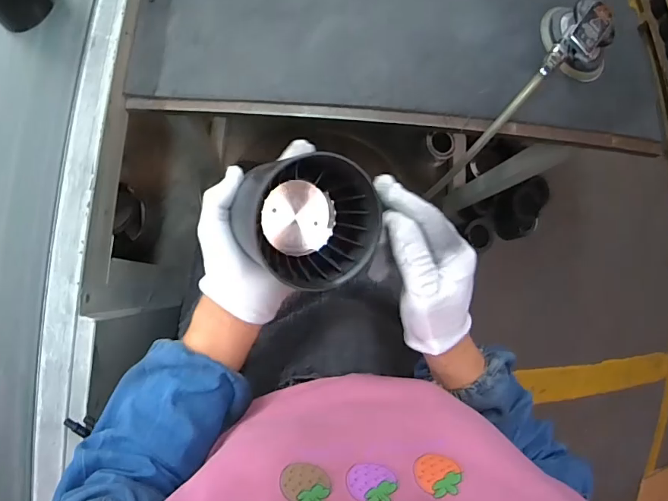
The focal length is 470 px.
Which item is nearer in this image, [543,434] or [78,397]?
[543,434]

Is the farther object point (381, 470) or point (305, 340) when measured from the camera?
point (305, 340)

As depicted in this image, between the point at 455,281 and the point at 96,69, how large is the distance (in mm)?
442

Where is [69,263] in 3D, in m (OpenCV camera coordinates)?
(-0.275, 0.020, 0.438)

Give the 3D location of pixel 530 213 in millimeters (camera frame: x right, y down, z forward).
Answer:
(489, -71, 1077)

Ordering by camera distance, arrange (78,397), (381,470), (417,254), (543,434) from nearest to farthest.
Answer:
(381,470), (417,254), (543,434), (78,397)

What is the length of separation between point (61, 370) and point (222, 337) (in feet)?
0.67

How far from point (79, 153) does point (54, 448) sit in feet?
1.12

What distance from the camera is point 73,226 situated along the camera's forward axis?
0.44 m

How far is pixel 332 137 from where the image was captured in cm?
131.3

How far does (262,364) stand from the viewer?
0.43 m

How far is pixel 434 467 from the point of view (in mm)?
257

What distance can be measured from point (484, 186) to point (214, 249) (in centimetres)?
74.9

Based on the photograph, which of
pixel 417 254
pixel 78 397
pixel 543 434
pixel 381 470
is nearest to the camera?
pixel 381 470

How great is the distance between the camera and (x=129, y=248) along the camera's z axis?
41.65 inches

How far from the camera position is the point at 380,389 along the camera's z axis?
34.2cm

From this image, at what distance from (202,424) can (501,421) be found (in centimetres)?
24.6

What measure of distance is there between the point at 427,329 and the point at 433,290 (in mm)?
29

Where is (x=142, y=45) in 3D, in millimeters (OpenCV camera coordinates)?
(-231, -257, 508)

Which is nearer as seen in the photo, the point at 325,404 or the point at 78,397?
the point at 325,404

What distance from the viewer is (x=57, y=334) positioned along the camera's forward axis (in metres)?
0.43

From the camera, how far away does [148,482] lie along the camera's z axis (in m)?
0.31

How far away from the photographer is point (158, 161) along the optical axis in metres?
1.17
